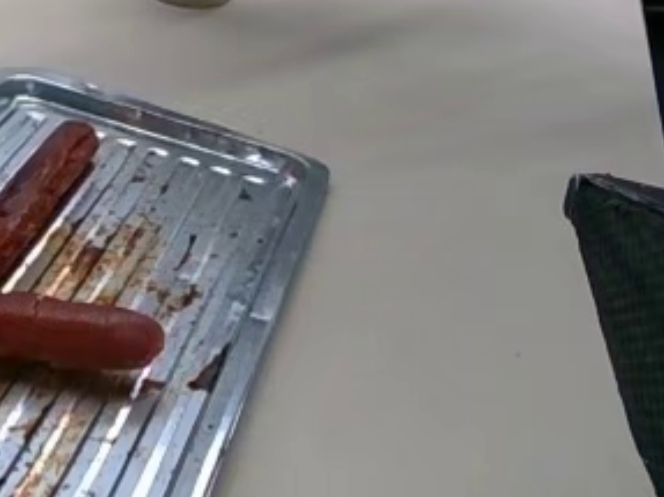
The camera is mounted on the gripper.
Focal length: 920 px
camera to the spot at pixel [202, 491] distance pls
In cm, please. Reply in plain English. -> Maybe 21.8 centimeters.
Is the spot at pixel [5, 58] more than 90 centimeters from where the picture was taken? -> No
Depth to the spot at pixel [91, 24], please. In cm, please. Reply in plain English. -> Approximately 43.2 centimeters.
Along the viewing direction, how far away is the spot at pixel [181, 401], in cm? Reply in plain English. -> It's 24.2 centimeters away.
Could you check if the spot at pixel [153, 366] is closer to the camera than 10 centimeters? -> No
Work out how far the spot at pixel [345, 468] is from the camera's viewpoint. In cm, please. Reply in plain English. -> The depth is 23.6 centimeters.
